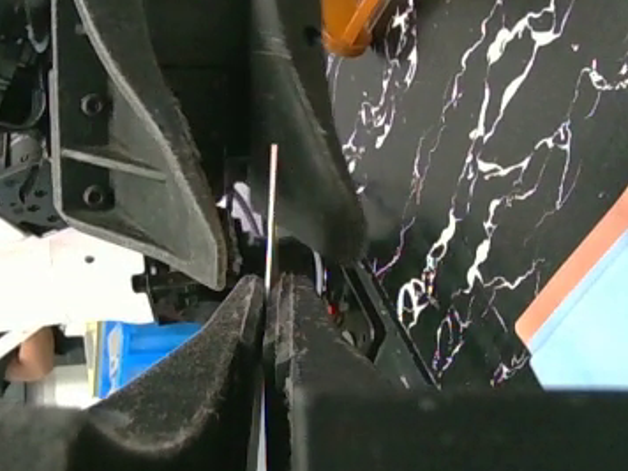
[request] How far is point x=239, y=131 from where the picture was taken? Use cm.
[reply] 24.3
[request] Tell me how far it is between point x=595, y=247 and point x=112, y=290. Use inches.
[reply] 12.4
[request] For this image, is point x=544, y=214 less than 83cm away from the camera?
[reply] yep
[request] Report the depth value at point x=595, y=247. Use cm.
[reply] 29.7
